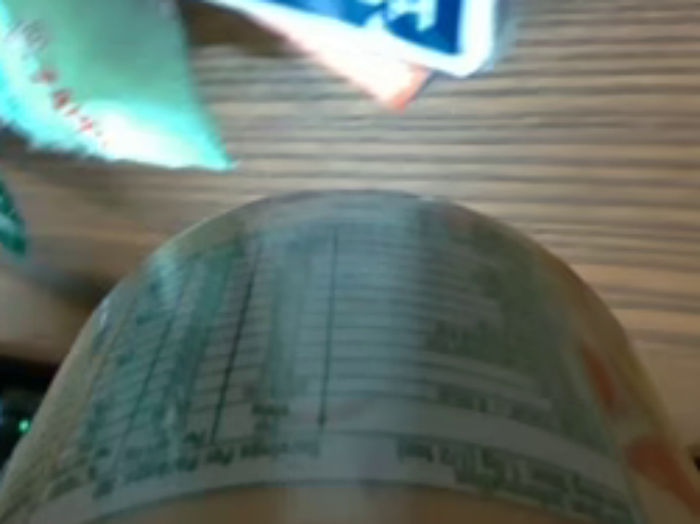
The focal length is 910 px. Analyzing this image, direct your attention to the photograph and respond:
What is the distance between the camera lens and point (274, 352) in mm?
79

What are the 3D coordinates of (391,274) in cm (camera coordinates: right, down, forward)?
(0.4, 0.1, 8.8)

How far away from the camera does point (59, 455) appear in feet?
0.257

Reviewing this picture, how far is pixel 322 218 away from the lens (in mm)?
98

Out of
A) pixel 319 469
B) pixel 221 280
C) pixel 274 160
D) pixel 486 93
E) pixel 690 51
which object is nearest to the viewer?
pixel 319 469

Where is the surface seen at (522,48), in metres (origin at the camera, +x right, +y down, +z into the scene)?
(0.042, -0.051, 0.214)

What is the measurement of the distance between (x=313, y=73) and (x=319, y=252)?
161 millimetres

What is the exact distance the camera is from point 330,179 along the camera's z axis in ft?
0.930

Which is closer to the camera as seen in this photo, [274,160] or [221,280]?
[221,280]

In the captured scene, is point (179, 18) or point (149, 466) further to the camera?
point (179, 18)

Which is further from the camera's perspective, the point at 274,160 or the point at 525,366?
the point at 274,160

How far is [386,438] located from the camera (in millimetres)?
70

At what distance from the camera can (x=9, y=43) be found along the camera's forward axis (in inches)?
8.30

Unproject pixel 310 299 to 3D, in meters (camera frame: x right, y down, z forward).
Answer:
(-0.004, 0.003, 0.085)

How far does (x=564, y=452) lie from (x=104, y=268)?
342 mm

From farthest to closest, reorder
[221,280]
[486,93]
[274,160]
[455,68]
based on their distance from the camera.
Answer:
[274,160], [486,93], [455,68], [221,280]

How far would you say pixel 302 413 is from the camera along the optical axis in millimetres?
72

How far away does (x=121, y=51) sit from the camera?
0.716ft

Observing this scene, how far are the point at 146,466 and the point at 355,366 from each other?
0.018 m

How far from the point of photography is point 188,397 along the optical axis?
7.7cm

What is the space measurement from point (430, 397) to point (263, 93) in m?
0.197

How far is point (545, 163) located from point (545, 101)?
0.024m
